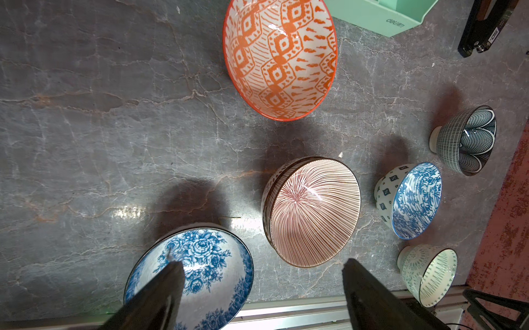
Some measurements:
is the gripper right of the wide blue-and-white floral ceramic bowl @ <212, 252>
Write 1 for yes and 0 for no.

1

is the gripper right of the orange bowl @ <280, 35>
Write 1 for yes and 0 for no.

0

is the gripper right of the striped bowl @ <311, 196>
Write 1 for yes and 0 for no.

0

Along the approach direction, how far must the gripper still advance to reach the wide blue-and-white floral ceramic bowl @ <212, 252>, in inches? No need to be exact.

approximately 4 in

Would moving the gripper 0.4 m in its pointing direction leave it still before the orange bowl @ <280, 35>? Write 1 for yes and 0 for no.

0

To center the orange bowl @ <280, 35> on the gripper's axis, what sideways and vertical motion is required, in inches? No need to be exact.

right by 1 in, up by 5 in

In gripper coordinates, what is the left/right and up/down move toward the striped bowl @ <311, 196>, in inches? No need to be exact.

right by 3 in, down by 2 in

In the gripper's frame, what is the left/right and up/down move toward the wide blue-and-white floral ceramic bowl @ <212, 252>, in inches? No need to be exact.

left by 2 in, down by 4 in

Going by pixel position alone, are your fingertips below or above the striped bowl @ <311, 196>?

below

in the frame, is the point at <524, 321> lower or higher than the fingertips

lower

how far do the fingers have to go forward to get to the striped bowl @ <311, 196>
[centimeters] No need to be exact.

approximately 14 cm

